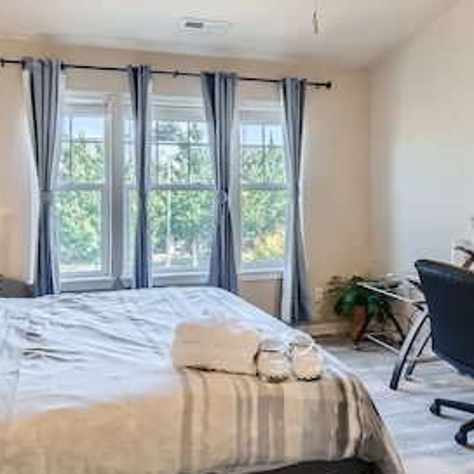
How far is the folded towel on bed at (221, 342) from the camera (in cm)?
200.8
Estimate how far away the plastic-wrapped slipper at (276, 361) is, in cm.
196.2
